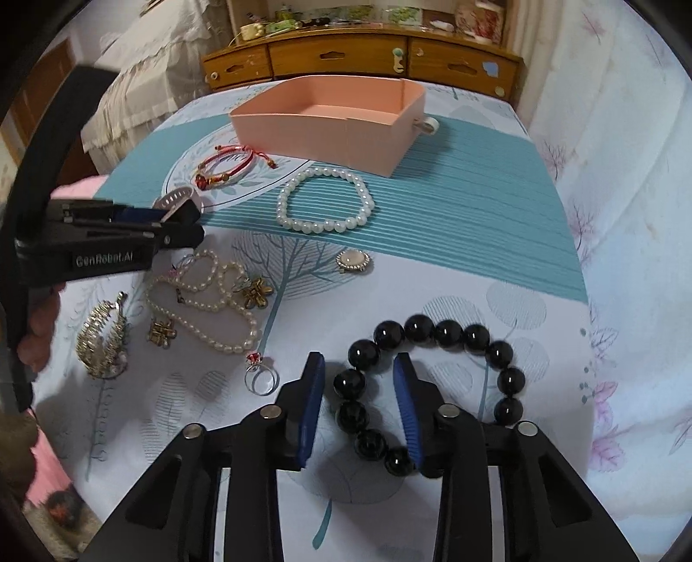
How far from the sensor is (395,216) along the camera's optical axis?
0.178m

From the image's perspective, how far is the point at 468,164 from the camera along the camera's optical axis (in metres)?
0.210

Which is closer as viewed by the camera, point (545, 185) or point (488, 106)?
point (545, 185)

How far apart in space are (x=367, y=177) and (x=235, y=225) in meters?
0.111

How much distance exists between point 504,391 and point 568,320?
0.077 metres

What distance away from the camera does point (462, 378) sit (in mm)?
126

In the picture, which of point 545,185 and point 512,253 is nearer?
point 512,253

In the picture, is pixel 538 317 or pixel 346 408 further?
pixel 538 317

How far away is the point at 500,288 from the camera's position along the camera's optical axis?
149mm

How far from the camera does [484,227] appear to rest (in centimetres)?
17.2

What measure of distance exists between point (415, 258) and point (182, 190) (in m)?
0.215

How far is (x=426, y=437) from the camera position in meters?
0.070

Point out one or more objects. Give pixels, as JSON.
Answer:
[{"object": "black bead bracelet", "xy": [433, 381]}]

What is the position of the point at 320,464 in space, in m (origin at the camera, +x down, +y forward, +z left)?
(0.080, 0.110, 0.018)

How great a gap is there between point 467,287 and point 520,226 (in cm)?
8.1

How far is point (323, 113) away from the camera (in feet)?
0.869

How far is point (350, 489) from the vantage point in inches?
4.07

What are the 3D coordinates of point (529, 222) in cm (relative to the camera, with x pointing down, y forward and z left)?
(-6.0, 17.5, -13.8)
